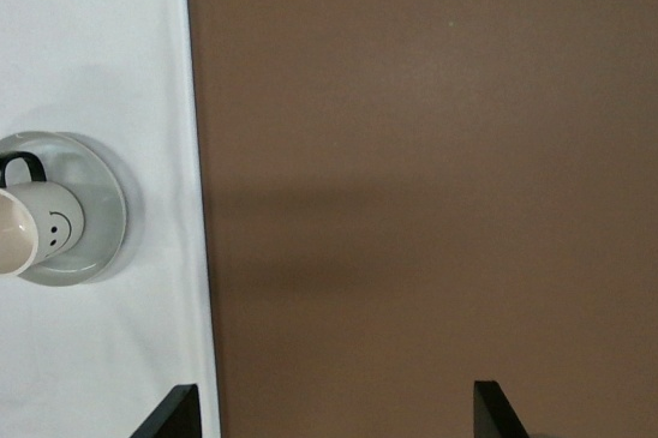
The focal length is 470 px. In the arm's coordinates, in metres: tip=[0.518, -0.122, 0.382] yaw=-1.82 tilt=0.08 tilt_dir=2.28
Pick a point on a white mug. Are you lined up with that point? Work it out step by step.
White mug: pixel (33, 220)
Where the gripper would land: (370, 213)
Gap right in the picture: about -0.338 m
Gap up in the picture: about 0.008 m
Picture right, in the arm's axes = (cos(yaw), sin(yaw)) = (cos(-1.82), sin(-1.82)) = (-0.247, -0.969)
Picture up, in the arm's axes = (-sin(yaw), cos(yaw)) = (0.969, -0.247)
Move = gap right * picture right + gap up * picture up = -0.338 * (-0.247, -0.969) + 0.008 * (0.969, -0.247) = (0.091, 0.326) m
Goal = tip + move = (0.518, -0.122) + (0.091, 0.326) = (0.609, 0.204) m
Distance to move = sqrt(0.091^2 + 0.326^2) = 0.338 m
Lined up (within 0.02 m)? 0.338 >= 0.02, so no
